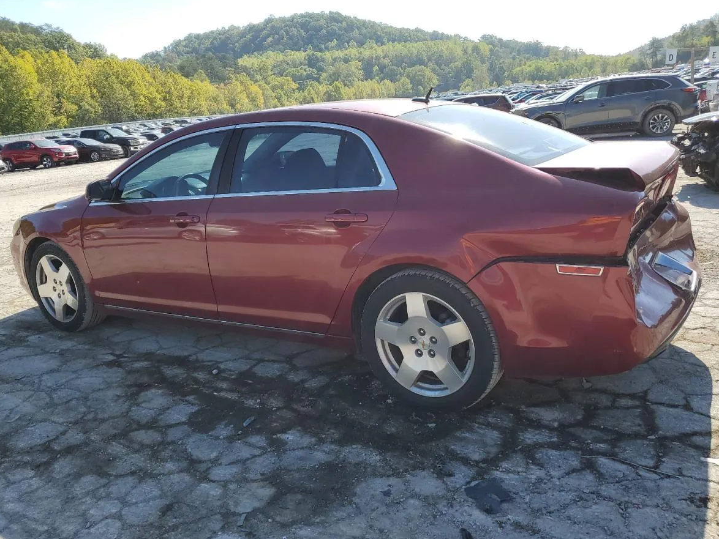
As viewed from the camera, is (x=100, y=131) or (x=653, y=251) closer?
(x=653, y=251)

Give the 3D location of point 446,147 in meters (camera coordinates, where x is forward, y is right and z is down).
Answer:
(3.04, 0.43, -0.60)

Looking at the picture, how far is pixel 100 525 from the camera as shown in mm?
2476

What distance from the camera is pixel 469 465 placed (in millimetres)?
2691

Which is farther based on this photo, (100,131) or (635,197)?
(100,131)

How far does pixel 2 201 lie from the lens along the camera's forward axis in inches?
582

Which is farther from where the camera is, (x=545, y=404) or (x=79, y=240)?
(x=79, y=240)

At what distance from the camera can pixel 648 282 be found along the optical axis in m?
2.85

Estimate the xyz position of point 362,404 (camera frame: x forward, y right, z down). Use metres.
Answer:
(3.32, 0.01, 0.72)

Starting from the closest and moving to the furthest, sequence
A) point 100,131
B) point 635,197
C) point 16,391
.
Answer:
point 635,197, point 16,391, point 100,131

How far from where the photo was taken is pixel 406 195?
3.03 metres

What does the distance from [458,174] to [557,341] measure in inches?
35.0

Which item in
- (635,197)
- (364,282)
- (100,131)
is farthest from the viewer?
(100,131)

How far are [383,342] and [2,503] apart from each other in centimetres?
186

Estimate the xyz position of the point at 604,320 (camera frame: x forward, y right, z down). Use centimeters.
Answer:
(268, 105, 22)

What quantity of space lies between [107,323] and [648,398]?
3.90 meters

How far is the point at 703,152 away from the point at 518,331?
6540 mm

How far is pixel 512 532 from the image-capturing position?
2.26 m

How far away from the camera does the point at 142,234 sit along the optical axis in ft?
13.2

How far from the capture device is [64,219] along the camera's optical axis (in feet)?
14.7

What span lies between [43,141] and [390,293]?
31390mm

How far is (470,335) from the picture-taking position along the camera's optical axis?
293 cm

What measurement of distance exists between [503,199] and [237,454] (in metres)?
1.71
